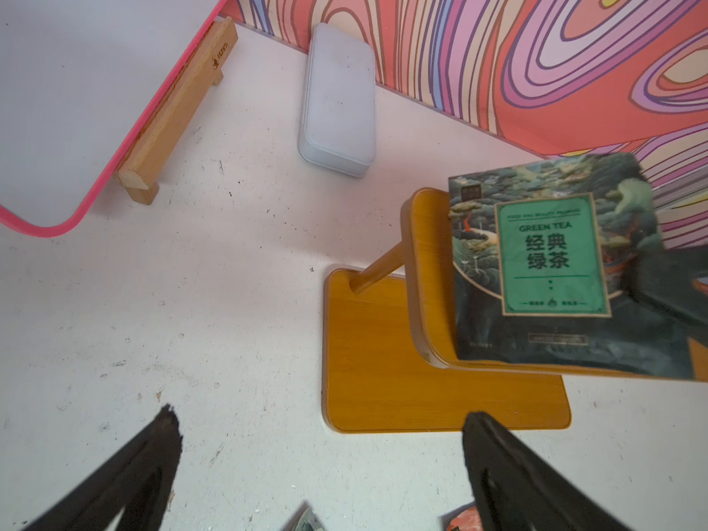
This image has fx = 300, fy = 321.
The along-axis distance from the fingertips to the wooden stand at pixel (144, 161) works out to 0.157 m.
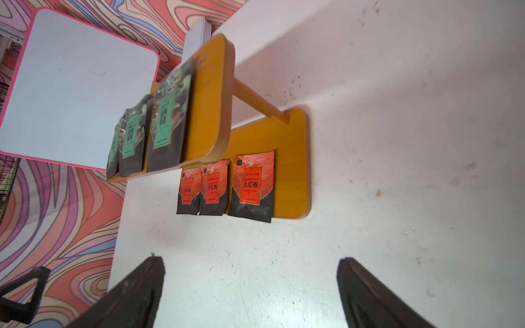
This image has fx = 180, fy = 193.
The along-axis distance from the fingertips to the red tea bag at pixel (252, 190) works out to 0.162 m.
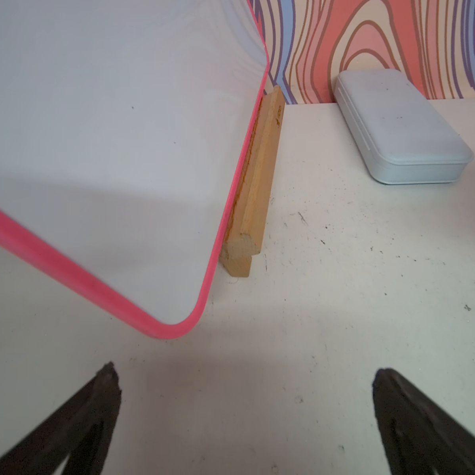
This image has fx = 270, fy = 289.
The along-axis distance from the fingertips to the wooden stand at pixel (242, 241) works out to 0.078 m.
